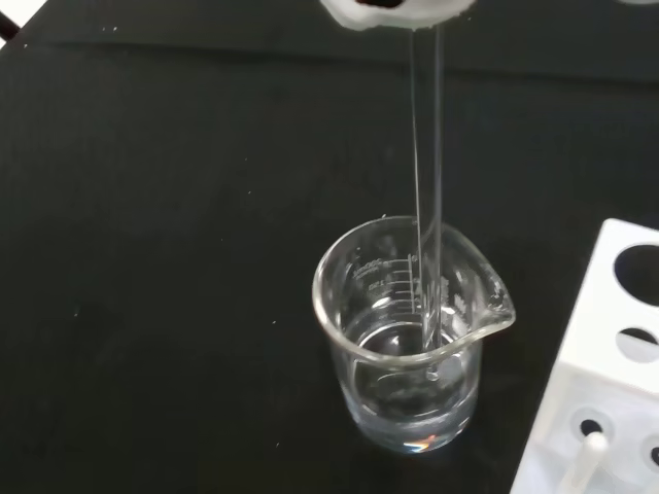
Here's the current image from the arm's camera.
The spot at 552,25 is at a depth of 47.5 centimetres.
The spot at 131,128 is at a depth of 46.4 centimetres.
The spot at 515,393 is at a depth of 30.7 centimetres.
The spot at 63,136 is at a depth of 46.8 centimetres.
The spot at 597,201 is at a depth of 37.0 centimetres.
The spot at 66,295 is at a depth of 37.8 centimetres.
